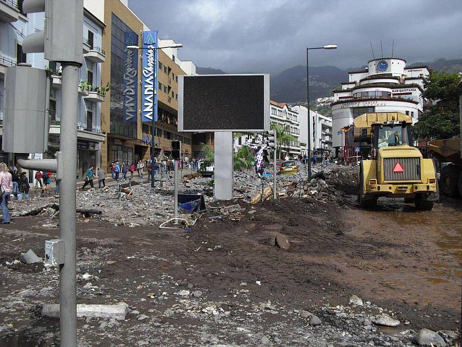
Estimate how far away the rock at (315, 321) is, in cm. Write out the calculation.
Edges: (308, 321), (321, 321)
Real size ≈ 16.0 cm
Apparent size = 321 - 308 = 13 px
Focal length ≈ 410 px
Distance = focal length · real size / apparent size = 410 · 16.0 / 13 = 504.6 cm
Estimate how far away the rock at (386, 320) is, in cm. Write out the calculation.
Edges: (374, 319), (400, 322)
Real size ≈ 31.5 cm
Apparent size = √((400 - 374)² + (322 - 319)²) = 26 px
Distance = focal length · real size / apparent size = 410 · 31.5 / 26 = 496.7 cm
